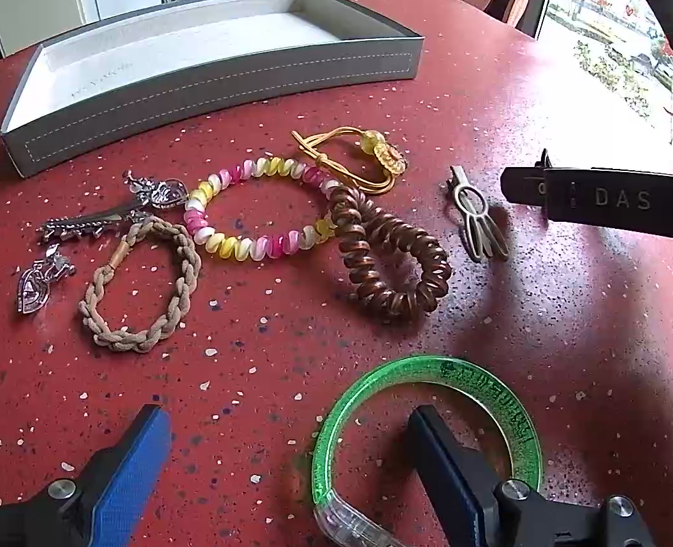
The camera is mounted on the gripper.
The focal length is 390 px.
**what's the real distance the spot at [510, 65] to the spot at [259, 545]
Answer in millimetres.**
439 mm.

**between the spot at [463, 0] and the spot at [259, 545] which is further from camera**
The spot at [463, 0].

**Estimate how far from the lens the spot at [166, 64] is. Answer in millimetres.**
262 mm.

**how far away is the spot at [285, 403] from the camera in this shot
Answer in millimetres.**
122 mm.

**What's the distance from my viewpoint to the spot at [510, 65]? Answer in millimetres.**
342 mm.

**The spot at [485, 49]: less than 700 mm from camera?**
Yes.

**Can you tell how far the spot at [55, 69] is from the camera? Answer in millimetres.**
280 mm.

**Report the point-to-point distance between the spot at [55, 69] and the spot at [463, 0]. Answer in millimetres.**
991 mm.

